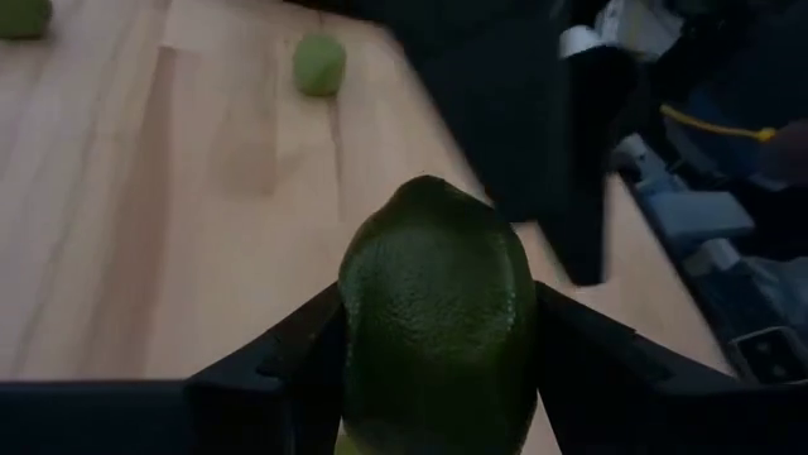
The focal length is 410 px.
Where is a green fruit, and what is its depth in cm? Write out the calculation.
Pixel: (321, 57)
Endpoints: (320, 34), (320, 95)
Span in pixels = 95 − 34 = 61 px
Actual span ≈ 5.1 cm
Depth = focal length × actual span / span in pixels = 410 × 5.1 / 61 = 34.3 cm
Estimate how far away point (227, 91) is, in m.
0.331
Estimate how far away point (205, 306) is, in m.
0.231
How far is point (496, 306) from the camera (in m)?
0.085
